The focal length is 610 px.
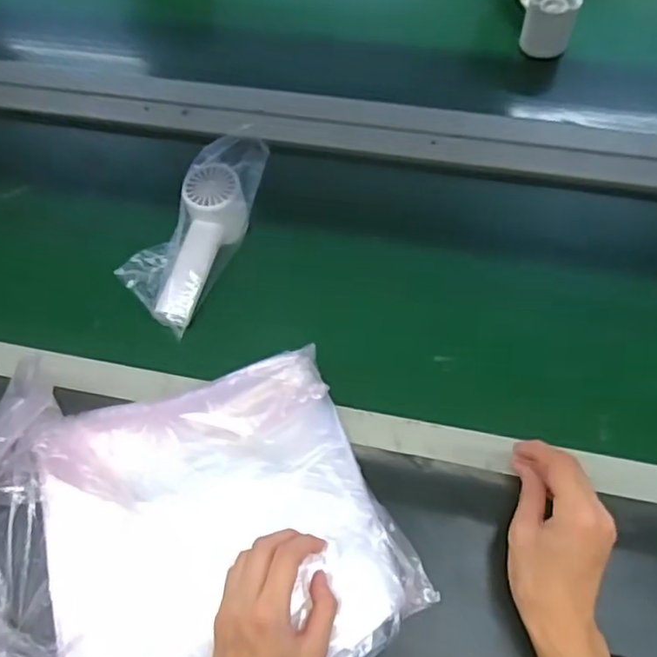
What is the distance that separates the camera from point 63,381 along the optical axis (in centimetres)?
49.8

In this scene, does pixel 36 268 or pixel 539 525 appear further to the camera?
pixel 36 268

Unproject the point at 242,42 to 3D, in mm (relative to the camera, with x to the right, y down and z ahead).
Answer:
(-150, -483, 1123)

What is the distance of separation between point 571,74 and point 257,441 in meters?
0.799

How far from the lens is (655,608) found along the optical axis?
445 millimetres

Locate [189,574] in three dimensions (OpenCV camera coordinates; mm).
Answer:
(-102, 181, 428)

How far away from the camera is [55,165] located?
75.9 cm

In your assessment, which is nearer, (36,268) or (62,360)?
(62,360)

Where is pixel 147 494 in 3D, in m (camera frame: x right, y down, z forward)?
(-0.140, 0.129, 0.457)

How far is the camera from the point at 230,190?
61.0 centimetres

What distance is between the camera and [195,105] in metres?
0.757

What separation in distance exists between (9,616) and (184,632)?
14.7 centimetres

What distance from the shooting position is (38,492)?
0.475 metres

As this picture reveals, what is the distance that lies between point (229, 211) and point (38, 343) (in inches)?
14.17

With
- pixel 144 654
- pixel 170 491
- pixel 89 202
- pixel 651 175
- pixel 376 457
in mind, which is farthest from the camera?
pixel 89 202

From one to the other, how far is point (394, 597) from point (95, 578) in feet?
0.738

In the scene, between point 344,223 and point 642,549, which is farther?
point 344,223

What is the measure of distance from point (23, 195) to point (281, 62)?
56.6cm

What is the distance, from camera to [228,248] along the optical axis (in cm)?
62.4

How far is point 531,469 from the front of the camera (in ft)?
1.468

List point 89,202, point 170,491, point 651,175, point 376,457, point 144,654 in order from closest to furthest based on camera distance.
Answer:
1. point 144,654
2. point 170,491
3. point 376,457
4. point 651,175
5. point 89,202

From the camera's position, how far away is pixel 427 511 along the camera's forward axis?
48.7 centimetres

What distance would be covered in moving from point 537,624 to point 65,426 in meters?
0.383
